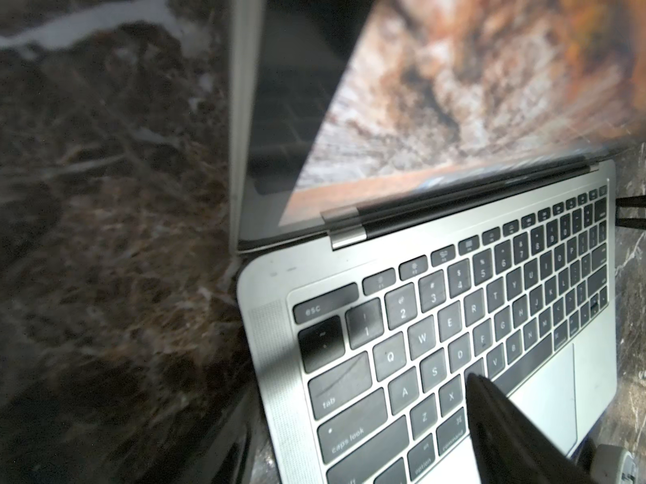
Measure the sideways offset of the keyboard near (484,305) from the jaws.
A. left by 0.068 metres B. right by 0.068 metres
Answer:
B. right by 0.068 metres
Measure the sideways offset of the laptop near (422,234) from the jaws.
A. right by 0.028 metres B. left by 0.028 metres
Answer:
A. right by 0.028 metres
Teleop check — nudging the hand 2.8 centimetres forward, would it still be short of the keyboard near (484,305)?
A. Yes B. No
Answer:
A. Yes
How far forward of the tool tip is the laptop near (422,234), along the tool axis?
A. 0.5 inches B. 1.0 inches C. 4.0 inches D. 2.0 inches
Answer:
D. 2.0 inches
